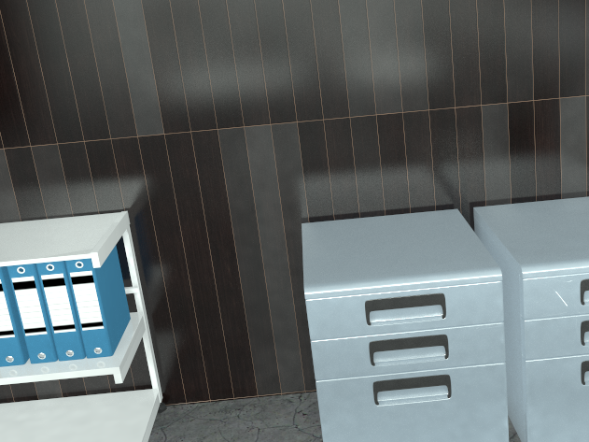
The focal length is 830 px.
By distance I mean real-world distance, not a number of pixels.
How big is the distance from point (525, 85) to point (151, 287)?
4.16ft

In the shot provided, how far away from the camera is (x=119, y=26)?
231cm

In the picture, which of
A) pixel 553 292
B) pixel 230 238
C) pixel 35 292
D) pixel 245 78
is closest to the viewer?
pixel 553 292

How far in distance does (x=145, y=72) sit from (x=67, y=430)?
1.06 meters

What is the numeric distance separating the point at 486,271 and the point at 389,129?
63 cm

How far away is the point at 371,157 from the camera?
7.96ft

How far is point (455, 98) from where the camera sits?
2370mm

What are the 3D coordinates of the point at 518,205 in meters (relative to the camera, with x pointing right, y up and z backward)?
(0.66, 0.05, -2.42)

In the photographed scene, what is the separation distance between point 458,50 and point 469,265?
694mm

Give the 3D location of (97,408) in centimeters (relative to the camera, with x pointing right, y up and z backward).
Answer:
(-60, -57, -257)

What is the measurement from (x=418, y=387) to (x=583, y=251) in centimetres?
52

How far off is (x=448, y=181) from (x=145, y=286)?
97cm

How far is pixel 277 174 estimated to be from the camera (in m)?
2.44

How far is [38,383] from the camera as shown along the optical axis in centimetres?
268

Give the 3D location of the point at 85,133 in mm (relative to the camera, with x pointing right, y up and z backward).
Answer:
(-598, 252, -2402)

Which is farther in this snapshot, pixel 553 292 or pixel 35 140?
pixel 35 140

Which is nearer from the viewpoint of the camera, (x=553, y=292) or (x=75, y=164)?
(x=553, y=292)

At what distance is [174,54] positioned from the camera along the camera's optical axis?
233cm

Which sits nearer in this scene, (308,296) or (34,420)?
(308,296)

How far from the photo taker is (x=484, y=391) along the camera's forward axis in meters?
2.04

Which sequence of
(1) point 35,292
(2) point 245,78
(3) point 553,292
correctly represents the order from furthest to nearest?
(2) point 245,78 → (1) point 35,292 → (3) point 553,292

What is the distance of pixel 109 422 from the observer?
2484mm

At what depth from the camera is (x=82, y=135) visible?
7.89 ft
